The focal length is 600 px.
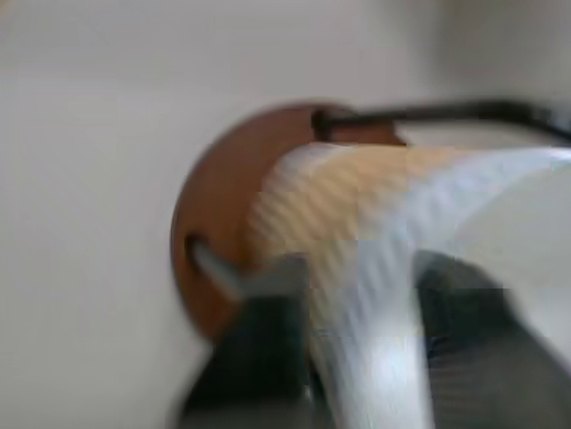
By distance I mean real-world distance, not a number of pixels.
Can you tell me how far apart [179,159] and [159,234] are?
1.12 inches

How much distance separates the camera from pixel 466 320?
0.075 meters

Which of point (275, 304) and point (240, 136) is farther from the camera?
point (240, 136)

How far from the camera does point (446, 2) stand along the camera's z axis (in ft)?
0.803

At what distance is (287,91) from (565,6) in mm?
137

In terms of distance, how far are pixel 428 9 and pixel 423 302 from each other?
191mm

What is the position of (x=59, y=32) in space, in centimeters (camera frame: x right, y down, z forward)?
(-7.7, -6.2, 20.5)

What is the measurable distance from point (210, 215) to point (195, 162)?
2.0cm

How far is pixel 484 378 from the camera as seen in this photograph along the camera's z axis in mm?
68

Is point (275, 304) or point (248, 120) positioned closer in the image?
point (275, 304)

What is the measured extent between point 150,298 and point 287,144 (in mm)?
76

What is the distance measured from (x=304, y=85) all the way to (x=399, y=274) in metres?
0.149

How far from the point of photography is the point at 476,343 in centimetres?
7.1

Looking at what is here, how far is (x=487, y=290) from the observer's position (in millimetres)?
81

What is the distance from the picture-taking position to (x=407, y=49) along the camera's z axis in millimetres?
242

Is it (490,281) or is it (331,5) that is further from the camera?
(331,5)

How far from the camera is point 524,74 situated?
25.8 cm

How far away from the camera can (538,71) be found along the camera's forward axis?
26.0 centimetres

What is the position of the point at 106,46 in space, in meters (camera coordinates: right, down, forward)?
(-0.062, -0.059, 0.209)

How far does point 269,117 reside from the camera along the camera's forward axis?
221 millimetres

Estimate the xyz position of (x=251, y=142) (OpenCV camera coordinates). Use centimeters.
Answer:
(-1.2, -2.6, 21.9)
